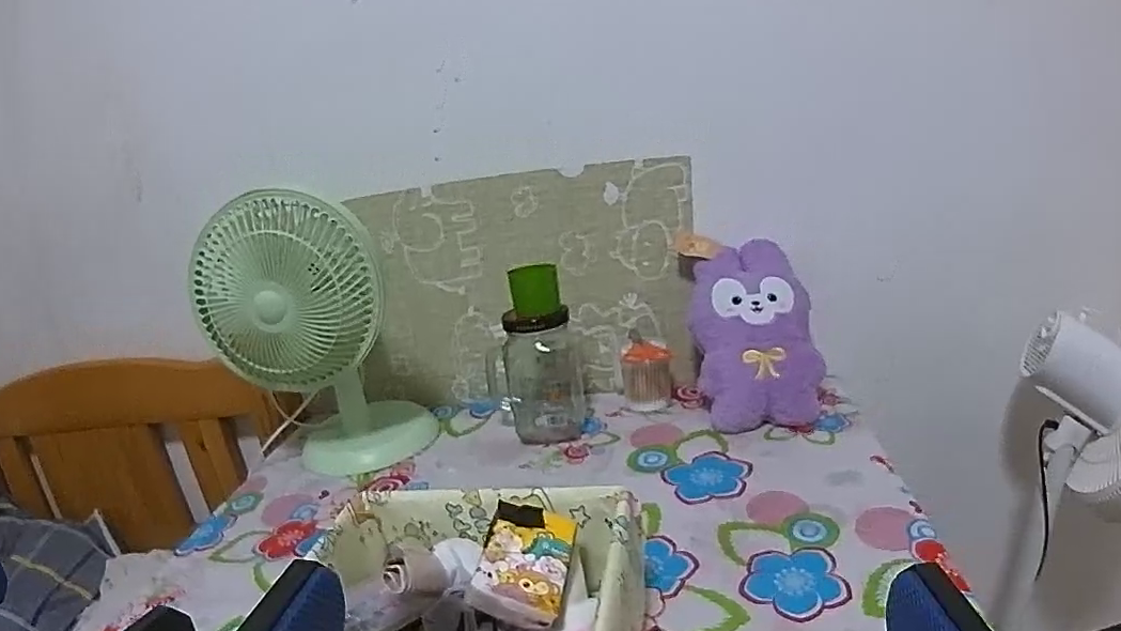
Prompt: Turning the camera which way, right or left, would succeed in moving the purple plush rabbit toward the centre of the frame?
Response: right

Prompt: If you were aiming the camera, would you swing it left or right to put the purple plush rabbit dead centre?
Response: right

